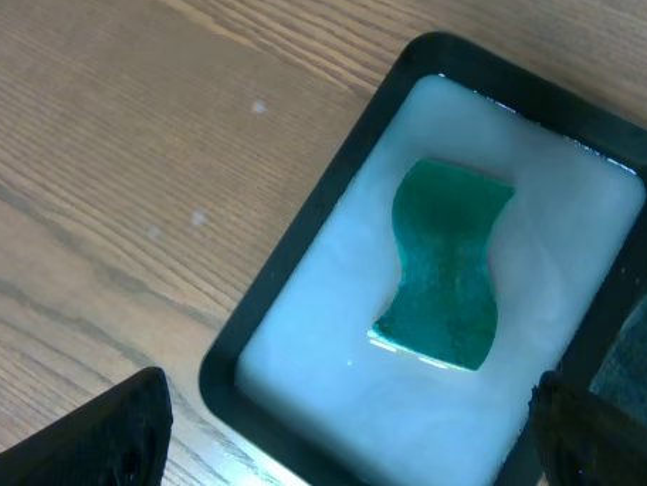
Which side border of the image, left or right, has less space between it and the green sponge?
right
Where should a highlight box go to cover the small rectangular black tray at <440, 53>, left or right?
right
Sliding the camera sideways to get the small rectangular black tray at <440, 53> out of the shot quickest, which way should it move, left or right?
left
Assuming grippers parked at each side edge of the image and the closer one picks things up, will the right gripper pick up the green sponge?
yes
